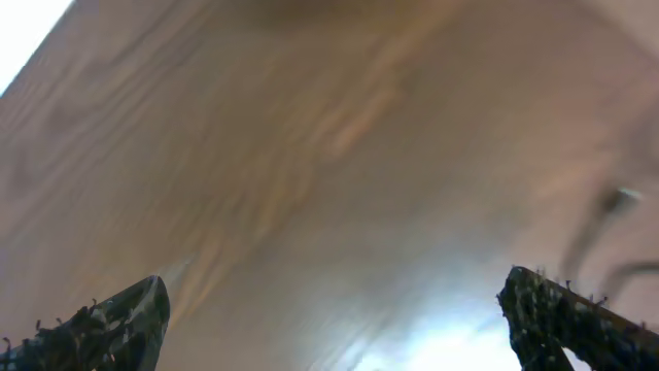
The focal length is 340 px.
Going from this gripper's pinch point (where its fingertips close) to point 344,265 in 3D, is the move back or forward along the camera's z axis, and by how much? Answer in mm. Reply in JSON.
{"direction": "forward", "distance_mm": 251}

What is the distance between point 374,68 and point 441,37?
71 millimetres

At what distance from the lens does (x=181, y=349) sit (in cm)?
37.6

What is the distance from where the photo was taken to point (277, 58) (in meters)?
0.351

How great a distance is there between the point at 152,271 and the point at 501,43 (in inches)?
17.28

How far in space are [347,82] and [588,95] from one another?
0.741 feet

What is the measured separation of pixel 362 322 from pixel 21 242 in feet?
1.382

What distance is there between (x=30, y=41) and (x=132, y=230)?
249 millimetres

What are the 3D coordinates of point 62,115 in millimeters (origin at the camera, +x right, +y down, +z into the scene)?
(-313, -80, 391)

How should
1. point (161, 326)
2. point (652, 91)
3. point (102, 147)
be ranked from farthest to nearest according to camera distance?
1. point (102, 147)
2. point (652, 91)
3. point (161, 326)

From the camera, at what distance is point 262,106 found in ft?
1.164

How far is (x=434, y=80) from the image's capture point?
1.077 ft

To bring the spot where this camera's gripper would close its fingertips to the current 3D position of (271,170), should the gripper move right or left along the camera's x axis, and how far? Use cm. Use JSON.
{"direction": "left", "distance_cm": 5.8}

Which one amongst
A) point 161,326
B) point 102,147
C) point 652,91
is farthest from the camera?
point 102,147

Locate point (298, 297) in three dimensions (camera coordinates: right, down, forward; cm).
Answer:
(-3.0, 12.0, 35.4)

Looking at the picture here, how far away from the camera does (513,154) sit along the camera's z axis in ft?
1.047

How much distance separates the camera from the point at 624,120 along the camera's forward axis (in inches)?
11.96

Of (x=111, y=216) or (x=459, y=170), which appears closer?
(x=459, y=170)

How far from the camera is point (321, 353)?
0.352 m

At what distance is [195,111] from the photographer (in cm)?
36.6

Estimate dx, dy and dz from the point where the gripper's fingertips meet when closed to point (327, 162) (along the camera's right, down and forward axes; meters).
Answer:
(0.002, -0.057, 0.251)

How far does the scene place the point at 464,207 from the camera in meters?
0.327

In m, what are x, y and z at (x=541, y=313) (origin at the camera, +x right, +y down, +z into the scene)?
(0.051, 0.031, 0.078)

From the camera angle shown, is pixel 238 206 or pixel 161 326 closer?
pixel 161 326

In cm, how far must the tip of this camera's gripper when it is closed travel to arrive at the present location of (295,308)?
28.0

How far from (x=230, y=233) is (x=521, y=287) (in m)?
0.319

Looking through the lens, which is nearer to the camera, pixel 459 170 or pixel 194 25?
pixel 459 170
